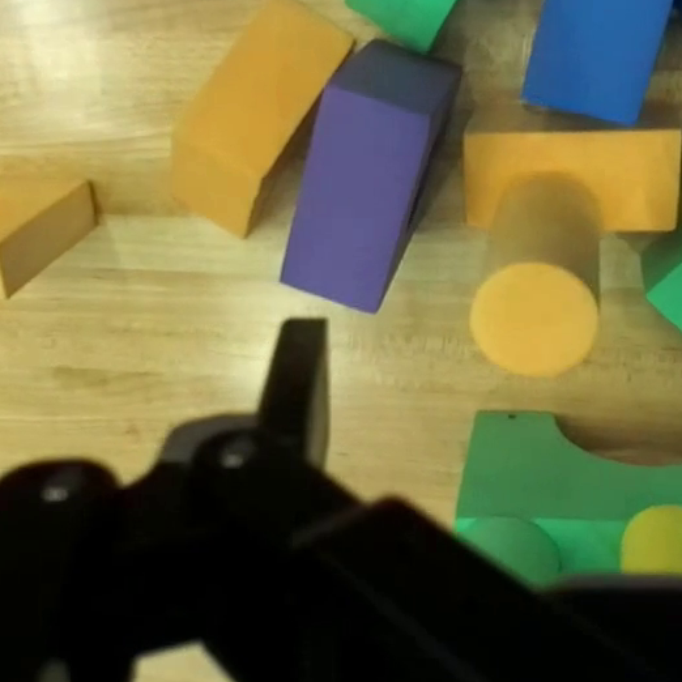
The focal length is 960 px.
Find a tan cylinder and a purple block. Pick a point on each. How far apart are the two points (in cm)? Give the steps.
Tan cylinder: pixel (535, 316), depth ≈ 27.0 cm
Purple block: pixel (389, 94), depth ≈ 31.1 cm
Difference across the image ≈ 8.1 cm
Depth difference = 31.1 - 27.0 = 4.1 cm
Straight-line distance = √(difference across the image² + depth difference²) = √(8.1² + 4.1²) = 9.1 cm
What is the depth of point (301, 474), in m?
0.110
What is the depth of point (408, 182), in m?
0.309
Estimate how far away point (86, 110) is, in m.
0.403
